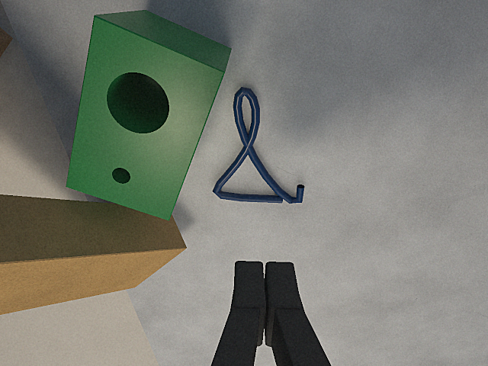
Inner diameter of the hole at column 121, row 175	0.8 cm
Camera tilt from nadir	30 degrees
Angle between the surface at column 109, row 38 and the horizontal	0 degrees
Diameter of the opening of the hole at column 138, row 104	2.4 cm
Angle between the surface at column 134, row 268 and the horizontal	44 degrees
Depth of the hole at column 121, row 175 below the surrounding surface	0.8 cm
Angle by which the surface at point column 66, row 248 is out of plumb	0 degrees
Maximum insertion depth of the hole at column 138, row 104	3.7 cm
